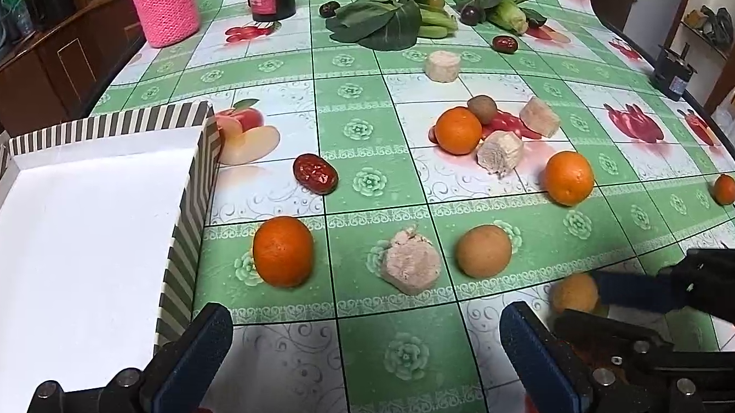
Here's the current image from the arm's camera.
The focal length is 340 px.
From the camera's spot, on which side of the round brown fruit at pixel <483, 251> should I tell someone to look for the red date at pixel <313, 172>, right or left?
left
If you faced the camera, which of your ears, right or left, would be nearer to the round brown fruit at pixel <483, 251>?
left
Ranked by vertical place in the image, with rank 1 nearest the top edge, which of the red date at pixel <313, 172> or the small orange at pixel <282, 241> has the higher-numbered rank?
the small orange
